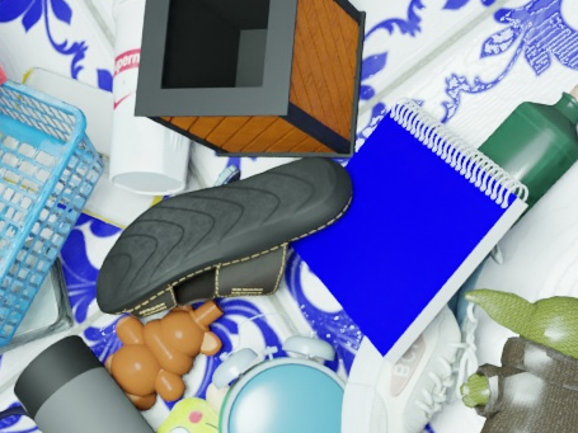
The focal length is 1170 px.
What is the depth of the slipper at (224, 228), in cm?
107.7
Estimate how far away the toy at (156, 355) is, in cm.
110.8
